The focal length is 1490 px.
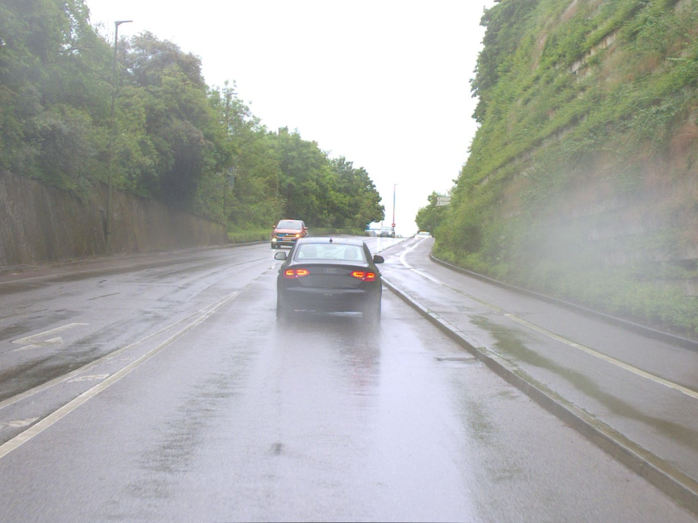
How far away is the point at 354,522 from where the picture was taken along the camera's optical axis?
26.3ft

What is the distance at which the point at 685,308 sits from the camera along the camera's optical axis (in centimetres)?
2121

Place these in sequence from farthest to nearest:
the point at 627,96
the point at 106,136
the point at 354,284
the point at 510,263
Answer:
1. the point at 106,136
2. the point at 510,263
3. the point at 627,96
4. the point at 354,284

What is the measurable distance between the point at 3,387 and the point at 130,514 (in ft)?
19.4

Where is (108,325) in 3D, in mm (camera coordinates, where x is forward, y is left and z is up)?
(22085, 3557, -943)

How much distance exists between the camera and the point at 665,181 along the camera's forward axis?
90.7 feet

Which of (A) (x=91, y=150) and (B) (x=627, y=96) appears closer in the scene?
(B) (x=627, y=96)

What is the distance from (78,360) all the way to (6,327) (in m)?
4.59

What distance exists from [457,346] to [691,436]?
30.8 feet

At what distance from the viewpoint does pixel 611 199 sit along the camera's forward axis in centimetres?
3221

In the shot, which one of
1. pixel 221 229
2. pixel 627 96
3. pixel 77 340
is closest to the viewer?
pixel 77 340

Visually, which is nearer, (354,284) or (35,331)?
(35,331)

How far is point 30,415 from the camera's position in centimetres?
1209

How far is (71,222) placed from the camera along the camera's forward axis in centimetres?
4489

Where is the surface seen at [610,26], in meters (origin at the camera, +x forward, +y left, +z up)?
(40.86, -7.13, 6.38)

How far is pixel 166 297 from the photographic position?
97.2 feet

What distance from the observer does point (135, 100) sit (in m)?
56.5

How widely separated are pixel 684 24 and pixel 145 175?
30.8 metres

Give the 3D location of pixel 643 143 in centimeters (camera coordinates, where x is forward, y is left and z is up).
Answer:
(3022, -594, 236)

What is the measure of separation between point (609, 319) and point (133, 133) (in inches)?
1194

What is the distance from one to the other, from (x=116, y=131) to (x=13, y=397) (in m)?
35.6

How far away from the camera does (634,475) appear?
9981 millimetres

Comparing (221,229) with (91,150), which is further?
(221,229)
